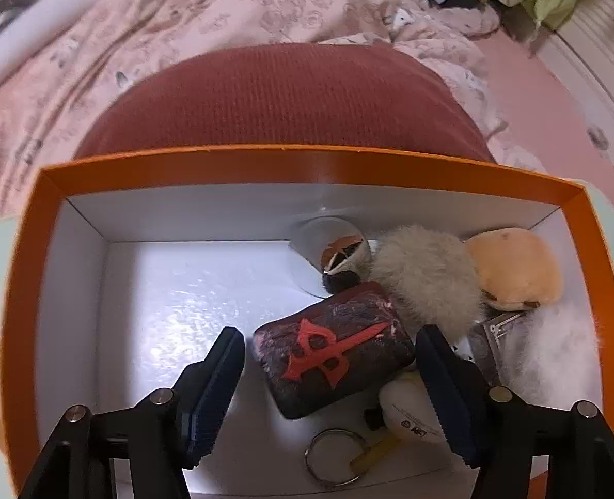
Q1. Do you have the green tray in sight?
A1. nope

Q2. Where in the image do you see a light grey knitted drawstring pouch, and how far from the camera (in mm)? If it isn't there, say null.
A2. null

Q3. Need depth of the dark red-marked pouch from the camera. [mm] Reply in plain English. If it isn't there, say null.
A3. From the look of it, the dark red-marked pouch is 108 mm from the camera.

